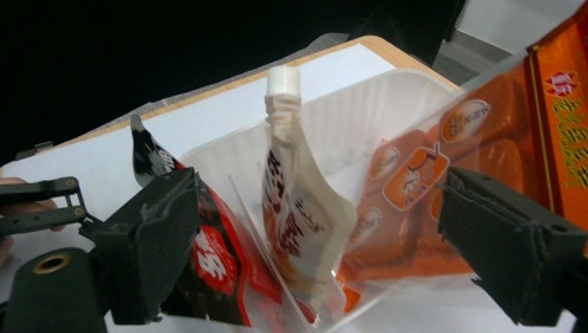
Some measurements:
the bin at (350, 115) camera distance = 0.281 m.
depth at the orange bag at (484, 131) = 0.185 m.
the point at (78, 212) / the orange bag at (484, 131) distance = 0.278 m.
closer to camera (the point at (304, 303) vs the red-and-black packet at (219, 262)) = The red-and-black packet at (219, 262).
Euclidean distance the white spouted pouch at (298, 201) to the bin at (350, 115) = 0.175 m.
